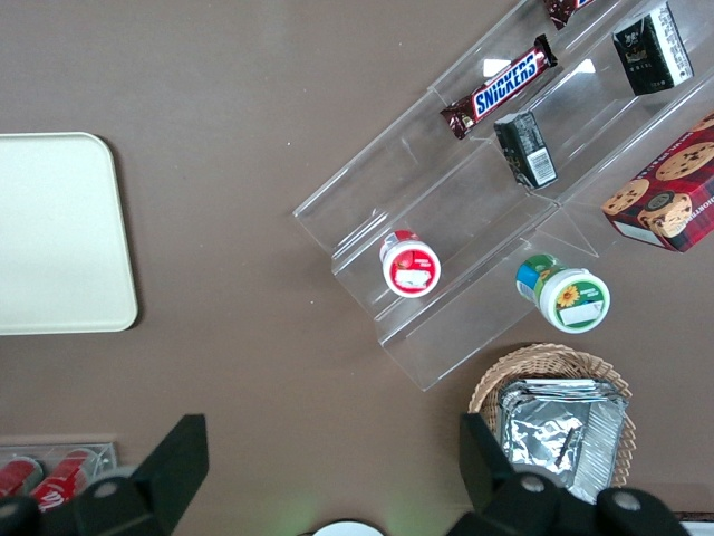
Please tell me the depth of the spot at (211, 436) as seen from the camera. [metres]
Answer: 0.664 m
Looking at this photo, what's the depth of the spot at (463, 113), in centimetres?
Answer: 46.2 cm
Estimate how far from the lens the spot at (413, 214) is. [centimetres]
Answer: 56.3 cm
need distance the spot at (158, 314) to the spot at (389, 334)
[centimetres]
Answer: 31.0 cm
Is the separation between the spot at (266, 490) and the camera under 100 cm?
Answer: Yes
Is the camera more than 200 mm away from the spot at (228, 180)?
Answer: Yes
